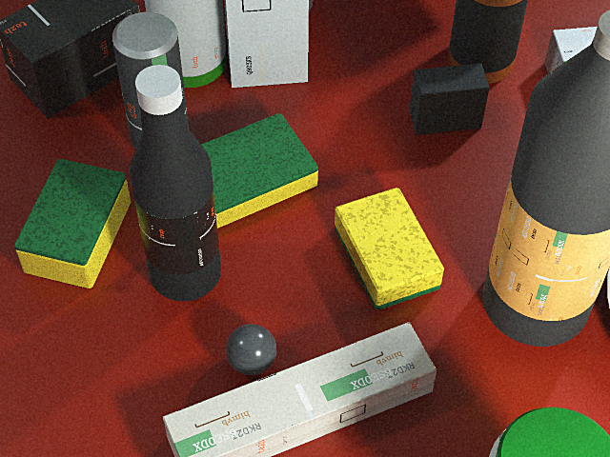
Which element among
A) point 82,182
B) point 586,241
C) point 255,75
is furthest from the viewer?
point 255,75

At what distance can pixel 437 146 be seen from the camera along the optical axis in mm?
1039

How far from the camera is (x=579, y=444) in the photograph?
713mm

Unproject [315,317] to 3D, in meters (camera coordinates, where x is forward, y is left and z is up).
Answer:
(0.935, -0.009, -0.072)

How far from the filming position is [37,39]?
1.01 meters

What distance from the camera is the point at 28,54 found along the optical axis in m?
1.00

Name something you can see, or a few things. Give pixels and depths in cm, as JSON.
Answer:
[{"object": "box", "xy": [62, 49], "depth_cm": 100.8}, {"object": "sponge", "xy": [258, 168], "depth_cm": 98.9}]

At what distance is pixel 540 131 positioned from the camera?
744 mm

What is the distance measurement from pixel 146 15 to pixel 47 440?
34.9 centimetres

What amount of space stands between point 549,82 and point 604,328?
0.878 feet

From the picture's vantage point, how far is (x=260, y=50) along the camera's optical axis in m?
1.04

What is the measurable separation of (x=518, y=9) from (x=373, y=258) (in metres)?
0.27

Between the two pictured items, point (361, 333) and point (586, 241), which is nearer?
point (586, 241)

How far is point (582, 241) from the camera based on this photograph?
0.80m

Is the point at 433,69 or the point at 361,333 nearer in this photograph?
the point at 361,333

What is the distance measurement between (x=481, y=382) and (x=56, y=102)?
1.501 ft

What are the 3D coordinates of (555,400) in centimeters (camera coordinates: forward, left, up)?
(89.3, -19.4, -13.3)

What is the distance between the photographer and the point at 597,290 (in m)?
0.88
